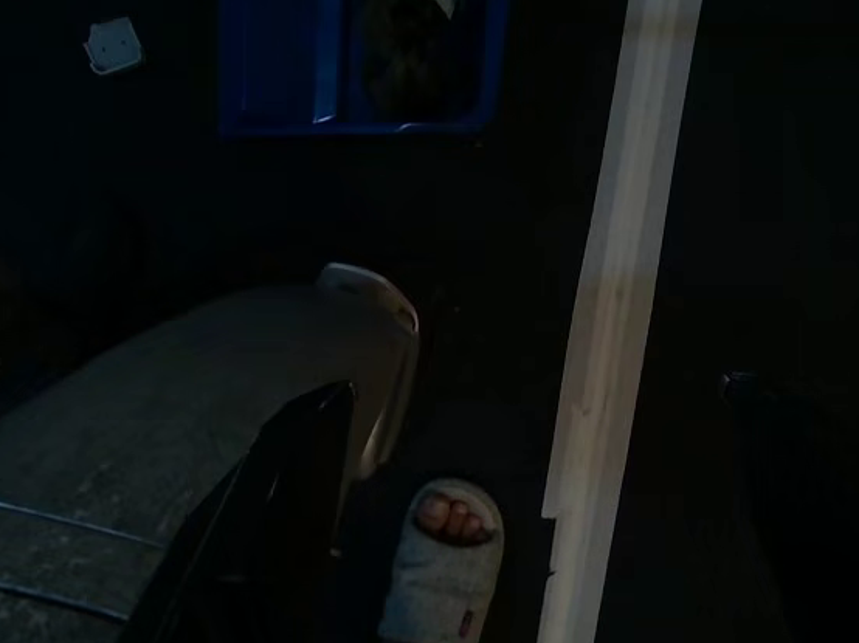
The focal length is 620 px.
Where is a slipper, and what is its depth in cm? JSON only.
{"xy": [442, 589], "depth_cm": 57.3}
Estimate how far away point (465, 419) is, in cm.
58.1
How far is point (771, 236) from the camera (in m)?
0.58
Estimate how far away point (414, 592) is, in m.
0.57
